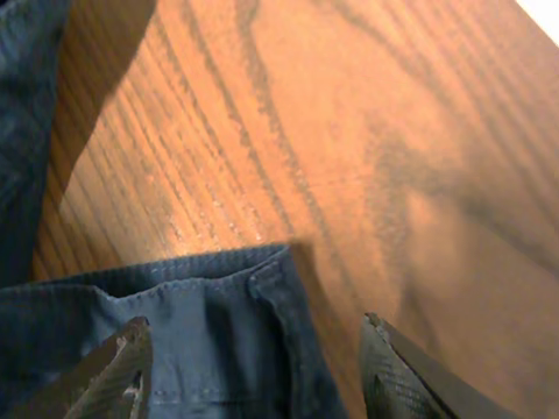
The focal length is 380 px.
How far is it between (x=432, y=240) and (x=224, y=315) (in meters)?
0.086

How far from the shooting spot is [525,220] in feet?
0.520

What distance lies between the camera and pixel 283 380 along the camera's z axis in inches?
5.26

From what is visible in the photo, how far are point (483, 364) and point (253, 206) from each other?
103 millimetres

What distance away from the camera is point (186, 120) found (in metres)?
0.154

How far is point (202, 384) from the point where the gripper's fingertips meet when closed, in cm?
4.9

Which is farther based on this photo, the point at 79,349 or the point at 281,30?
the point at 281,30

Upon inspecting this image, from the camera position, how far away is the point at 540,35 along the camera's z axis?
18.1 cm

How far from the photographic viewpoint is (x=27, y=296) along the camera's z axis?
0.423 feet

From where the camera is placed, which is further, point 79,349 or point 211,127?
point 211,127

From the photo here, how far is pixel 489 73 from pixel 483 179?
51mm

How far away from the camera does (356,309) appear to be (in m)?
0.143

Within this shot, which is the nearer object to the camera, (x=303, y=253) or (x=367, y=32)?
(x=303, y=253)

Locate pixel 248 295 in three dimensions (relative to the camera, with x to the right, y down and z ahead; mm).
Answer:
(-11, 31, 138)

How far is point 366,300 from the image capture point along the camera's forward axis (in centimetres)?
14.4

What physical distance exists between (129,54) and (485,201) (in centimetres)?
16.1

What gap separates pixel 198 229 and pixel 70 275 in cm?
5.0

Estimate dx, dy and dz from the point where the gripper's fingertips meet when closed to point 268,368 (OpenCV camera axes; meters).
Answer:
(0.003, 0.022, 0.039)

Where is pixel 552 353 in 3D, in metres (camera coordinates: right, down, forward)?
(0.101, 0.053, 0.147)

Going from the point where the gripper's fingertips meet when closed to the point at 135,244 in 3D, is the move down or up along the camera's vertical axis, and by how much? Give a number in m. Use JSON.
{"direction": "up", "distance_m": 0.021}

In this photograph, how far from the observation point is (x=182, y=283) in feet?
0.446

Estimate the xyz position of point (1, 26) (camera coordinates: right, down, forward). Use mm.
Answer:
(-104, -69, 133)

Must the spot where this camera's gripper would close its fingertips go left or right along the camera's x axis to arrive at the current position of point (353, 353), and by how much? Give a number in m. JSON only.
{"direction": "right", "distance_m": 0.034}

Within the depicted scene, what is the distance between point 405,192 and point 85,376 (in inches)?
5.14

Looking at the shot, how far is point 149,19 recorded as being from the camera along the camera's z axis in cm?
16.4
